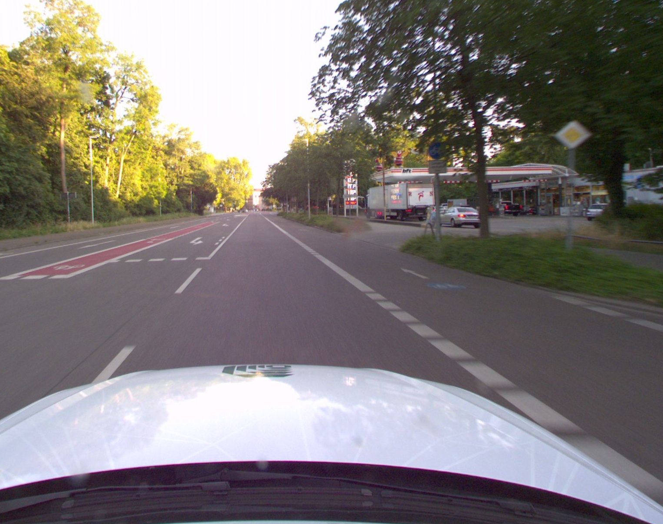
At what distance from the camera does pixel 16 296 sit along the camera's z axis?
7043 millimetres

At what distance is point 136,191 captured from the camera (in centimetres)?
5218

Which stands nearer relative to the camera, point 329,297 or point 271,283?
point 329,297

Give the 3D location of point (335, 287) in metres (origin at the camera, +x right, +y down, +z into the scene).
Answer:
(-0.02, 0.46, 8.34)

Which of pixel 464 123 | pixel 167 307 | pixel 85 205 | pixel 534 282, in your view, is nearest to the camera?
pixel 167 307

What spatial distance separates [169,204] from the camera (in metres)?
71.6

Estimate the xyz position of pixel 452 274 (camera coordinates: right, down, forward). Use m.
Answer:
(2.57, 0.22, 10.31)

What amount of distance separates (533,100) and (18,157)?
2602 centimetres

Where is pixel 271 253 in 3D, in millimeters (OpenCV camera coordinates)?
(-2146, -283, 14220)

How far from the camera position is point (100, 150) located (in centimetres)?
4245

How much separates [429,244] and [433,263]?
6.95 ft

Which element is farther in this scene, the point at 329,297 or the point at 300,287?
the point at 300,287

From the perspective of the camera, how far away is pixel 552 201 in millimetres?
52360

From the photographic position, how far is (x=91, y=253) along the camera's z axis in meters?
14.3

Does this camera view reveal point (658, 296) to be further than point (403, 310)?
Yes

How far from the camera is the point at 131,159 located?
56.3 metres

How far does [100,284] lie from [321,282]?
15.3 feet

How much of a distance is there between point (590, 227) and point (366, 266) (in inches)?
443

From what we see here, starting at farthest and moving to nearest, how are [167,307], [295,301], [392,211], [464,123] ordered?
[392,211] > [464,123] > [295,301] > [167,307]

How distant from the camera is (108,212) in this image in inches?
1590

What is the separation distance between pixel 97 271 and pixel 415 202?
3426 centimetres

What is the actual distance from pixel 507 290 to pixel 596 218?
13.5m

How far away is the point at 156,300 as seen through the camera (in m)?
6.78
